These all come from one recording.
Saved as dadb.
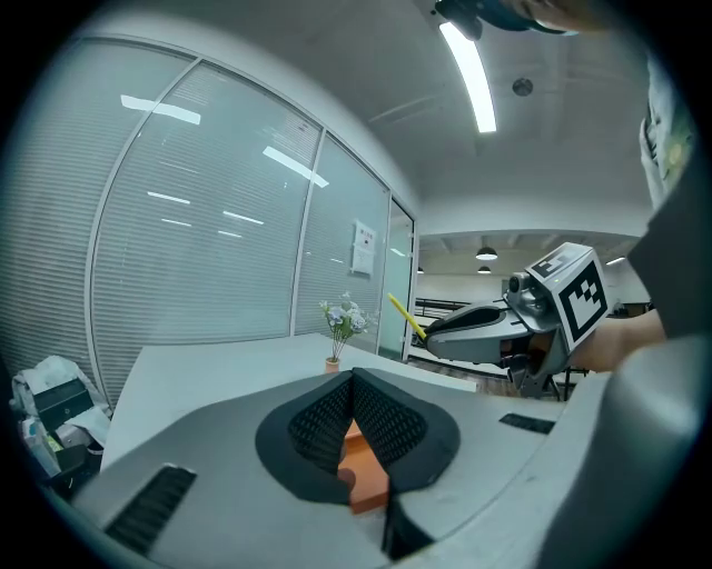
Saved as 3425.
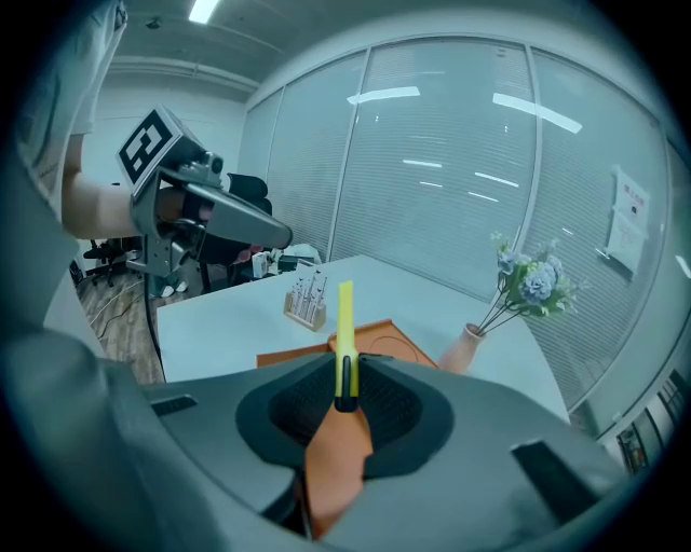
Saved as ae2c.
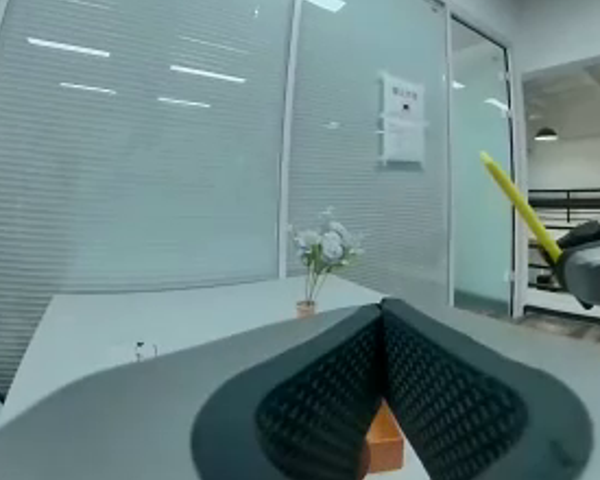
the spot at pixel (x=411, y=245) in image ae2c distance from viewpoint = 174 centimeters
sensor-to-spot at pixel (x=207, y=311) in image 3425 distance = 33 centimeters
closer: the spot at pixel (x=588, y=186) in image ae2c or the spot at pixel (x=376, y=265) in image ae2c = the spot at pixel (x=376, y=265) in image ae2c
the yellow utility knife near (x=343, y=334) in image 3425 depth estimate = 12 centimeters
